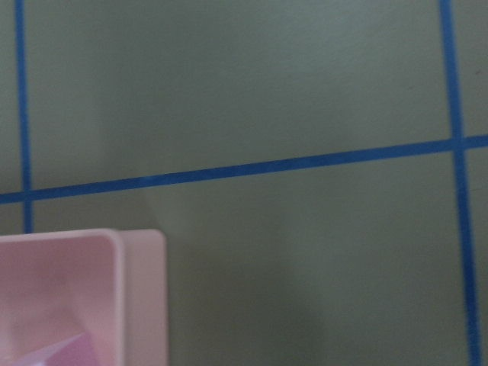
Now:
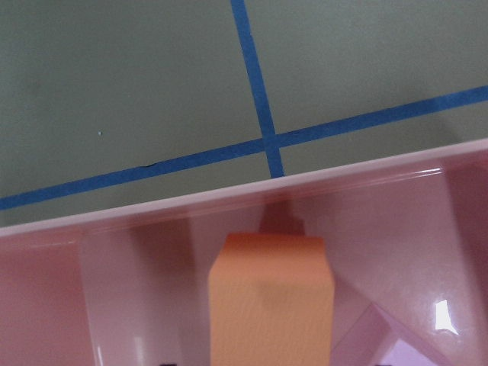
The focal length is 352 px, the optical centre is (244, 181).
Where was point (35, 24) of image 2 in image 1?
out of view
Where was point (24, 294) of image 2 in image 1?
out of view
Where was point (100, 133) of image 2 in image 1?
out of view
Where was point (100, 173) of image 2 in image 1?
out of view
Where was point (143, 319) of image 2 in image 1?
out of view
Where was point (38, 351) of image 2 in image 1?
out of view
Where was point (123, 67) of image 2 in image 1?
out of view
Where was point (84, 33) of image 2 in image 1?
out of view
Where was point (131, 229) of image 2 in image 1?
out of view
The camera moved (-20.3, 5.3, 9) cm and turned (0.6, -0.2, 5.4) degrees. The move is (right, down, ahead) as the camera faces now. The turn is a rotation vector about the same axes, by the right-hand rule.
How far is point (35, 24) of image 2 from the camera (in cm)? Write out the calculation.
In image 1: out of view, so can't triangulate
Depth ≈ 29.4 cm
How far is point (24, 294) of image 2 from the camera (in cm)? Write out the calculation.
In image 1: out of view, so can't triangulate
Depth ≈ 22.2 cm
